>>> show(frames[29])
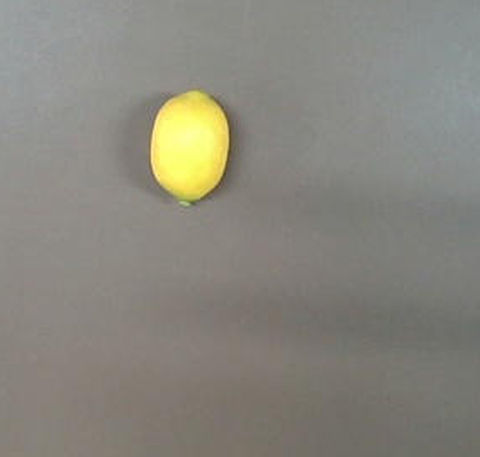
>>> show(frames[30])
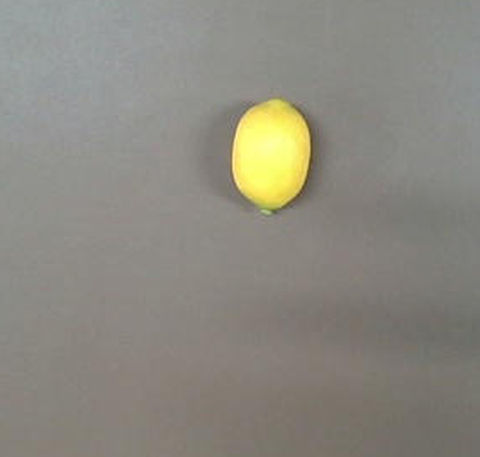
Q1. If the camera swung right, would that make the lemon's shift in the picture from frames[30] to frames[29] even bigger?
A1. yes

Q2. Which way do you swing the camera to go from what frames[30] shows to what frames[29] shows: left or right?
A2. right

